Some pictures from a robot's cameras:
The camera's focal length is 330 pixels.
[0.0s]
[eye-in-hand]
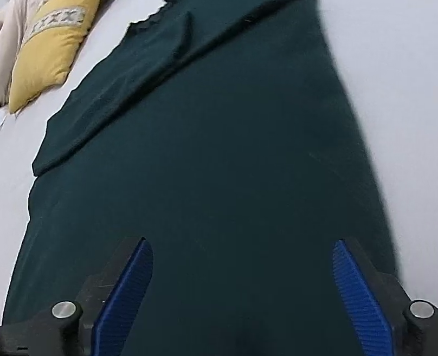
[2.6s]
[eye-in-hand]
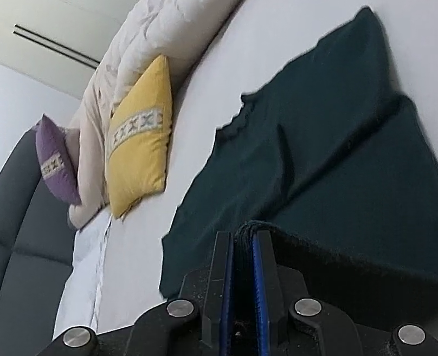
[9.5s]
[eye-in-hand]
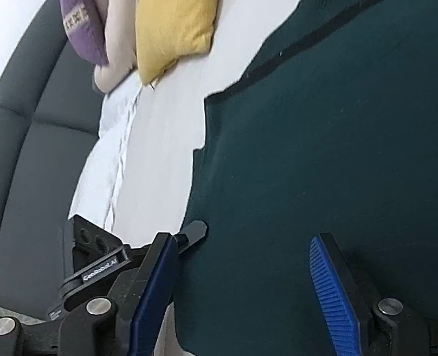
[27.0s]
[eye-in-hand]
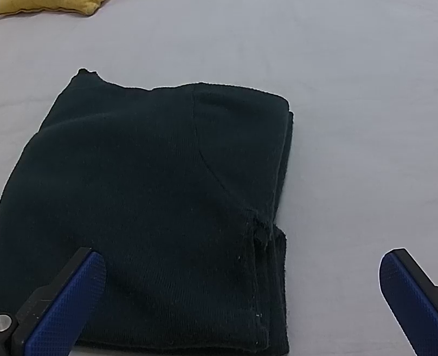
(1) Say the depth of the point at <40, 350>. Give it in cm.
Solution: Approximately 6.7 cm
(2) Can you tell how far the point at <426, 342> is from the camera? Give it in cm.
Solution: Approximately 7.3 cm
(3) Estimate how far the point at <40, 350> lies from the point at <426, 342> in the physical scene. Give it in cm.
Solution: Approximately 10.3 cm
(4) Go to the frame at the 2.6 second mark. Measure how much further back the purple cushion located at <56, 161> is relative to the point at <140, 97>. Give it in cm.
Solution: Approximately 62.8 cm
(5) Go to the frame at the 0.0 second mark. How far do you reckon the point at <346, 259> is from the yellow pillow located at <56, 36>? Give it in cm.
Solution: Approximately 104.0 cm
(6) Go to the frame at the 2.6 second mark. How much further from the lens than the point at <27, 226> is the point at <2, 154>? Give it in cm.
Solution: Approximately 57.2 cm
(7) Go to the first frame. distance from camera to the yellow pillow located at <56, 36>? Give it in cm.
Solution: Approximately 86.7 cm
